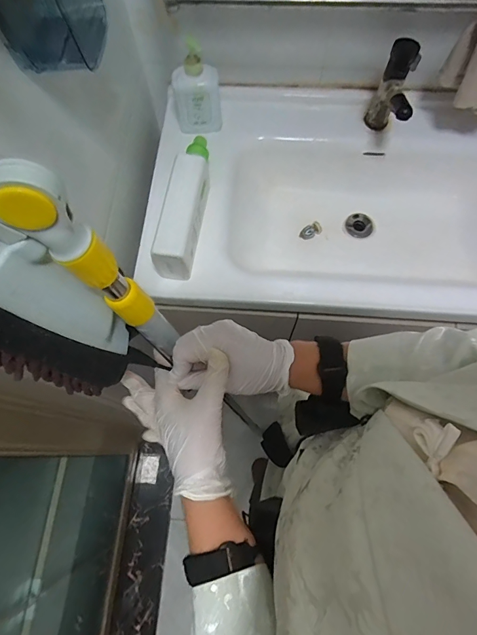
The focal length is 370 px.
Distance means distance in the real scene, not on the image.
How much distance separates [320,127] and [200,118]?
25.9 centimetres

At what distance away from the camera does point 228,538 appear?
1.031ft

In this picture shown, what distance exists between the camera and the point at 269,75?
0.812 m

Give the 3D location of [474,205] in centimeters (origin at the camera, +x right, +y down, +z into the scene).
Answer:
(51.9, -24.7, 82.4)

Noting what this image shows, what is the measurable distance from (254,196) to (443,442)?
721 millimetres

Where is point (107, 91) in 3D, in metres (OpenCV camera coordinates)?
(-0.253, -0.434, 0.719)

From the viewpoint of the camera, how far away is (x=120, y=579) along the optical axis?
1.216 metres

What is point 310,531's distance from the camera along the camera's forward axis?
0.239m

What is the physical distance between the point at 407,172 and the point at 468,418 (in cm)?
74.7

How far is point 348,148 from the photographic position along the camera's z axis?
2.678 feet

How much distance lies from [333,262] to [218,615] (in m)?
0.736

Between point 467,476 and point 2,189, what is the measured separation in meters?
0.294

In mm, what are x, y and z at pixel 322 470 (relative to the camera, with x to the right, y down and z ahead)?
(66, 119, 291)

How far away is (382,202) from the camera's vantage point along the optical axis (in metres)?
0.862

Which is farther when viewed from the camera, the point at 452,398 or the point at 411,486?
the point at 452,398

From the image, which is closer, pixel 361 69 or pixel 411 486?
pixel 411 486

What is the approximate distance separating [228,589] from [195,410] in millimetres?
141

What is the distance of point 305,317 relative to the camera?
2.337 ft

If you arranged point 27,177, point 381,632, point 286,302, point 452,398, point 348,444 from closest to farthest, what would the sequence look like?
1. point 381,632
2. point 27,177
3. point 452,398
4. point 348,444
5. point 286,302

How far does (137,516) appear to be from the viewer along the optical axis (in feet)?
4.209

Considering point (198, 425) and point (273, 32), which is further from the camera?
point (273, 32)

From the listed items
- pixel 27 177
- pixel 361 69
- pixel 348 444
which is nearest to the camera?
pixel 27 177

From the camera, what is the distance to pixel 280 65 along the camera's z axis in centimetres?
78.2
